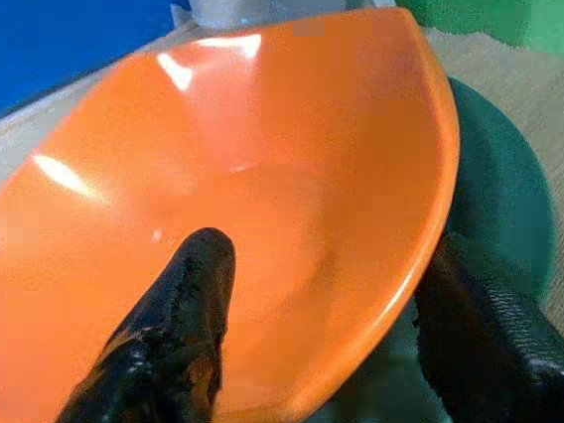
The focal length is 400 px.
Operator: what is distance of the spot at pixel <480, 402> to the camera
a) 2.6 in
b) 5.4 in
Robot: a) 2.6 in
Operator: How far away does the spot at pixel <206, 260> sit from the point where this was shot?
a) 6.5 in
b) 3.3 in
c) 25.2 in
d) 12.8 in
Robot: b) 3.3 in
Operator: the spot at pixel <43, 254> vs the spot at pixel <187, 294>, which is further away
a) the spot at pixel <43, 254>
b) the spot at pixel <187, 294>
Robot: a) the spot at pixel <43, 254>
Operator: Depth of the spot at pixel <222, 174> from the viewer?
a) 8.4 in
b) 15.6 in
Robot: a) 8.4 in
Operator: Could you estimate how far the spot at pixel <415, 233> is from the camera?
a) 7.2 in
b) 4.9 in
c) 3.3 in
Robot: c) 3.3 in
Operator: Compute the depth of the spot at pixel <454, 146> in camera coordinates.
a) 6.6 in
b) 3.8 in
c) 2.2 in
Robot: b) 3.8 in
